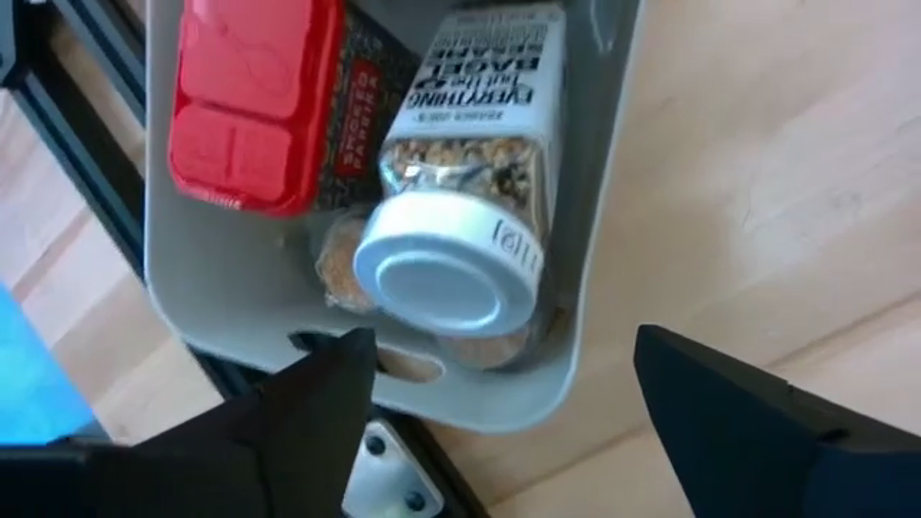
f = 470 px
Sweeping a ruler's edge top-to-bottom across the picture, which object does it meet first, the seasoning jar at (468, 130) or the white cap at (442, 271)? -> the seasoning jar
Where, right or left, would the red container at (246, 94) be in a top-bottom flipped copy of the picture? -> left
